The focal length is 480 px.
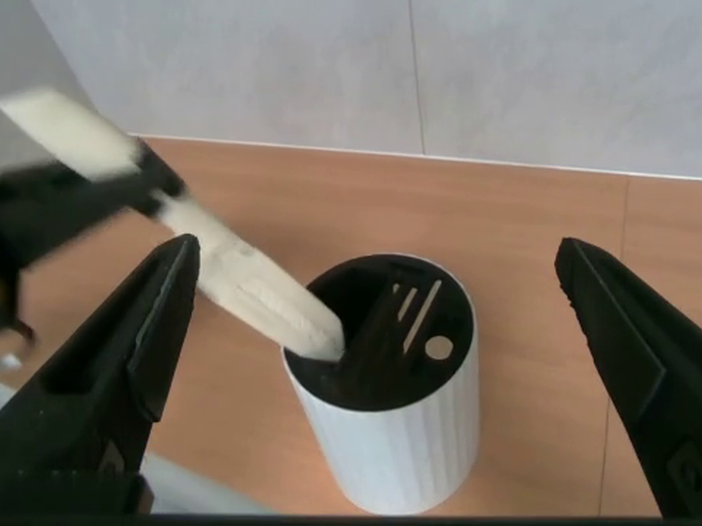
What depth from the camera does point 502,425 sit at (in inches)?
19.46

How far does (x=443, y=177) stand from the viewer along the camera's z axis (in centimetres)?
81.5

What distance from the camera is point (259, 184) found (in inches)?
35.96

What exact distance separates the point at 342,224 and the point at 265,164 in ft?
0.83

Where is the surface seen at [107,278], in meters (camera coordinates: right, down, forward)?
(-0.413, 0.026, 0.802)

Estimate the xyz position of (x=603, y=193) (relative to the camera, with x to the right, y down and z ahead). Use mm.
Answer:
(374, -103, 712)

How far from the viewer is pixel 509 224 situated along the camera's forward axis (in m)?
0.71

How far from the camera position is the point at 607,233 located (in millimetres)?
667

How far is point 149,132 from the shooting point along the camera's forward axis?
110.8cm

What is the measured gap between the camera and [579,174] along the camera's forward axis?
2.450 feet

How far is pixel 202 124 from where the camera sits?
1024 mm

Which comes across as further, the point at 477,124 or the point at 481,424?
the point at 477,124

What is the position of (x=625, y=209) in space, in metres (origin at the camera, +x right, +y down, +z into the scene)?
(0.393, -0.076, 0.689)

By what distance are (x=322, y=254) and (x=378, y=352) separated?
40.7cm

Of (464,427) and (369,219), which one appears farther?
(369,219)

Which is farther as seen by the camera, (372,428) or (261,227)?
(261,227)

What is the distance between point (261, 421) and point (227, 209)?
45.2 cm

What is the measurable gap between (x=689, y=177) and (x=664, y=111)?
0.11 meters

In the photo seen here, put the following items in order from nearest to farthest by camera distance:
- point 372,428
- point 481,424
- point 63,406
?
point 63,406
point 372,428
point 481,424

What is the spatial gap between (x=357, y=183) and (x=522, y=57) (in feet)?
1.09

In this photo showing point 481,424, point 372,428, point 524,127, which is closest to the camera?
point 372,428

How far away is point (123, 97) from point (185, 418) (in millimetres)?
809

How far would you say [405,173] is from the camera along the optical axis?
841 millimetres
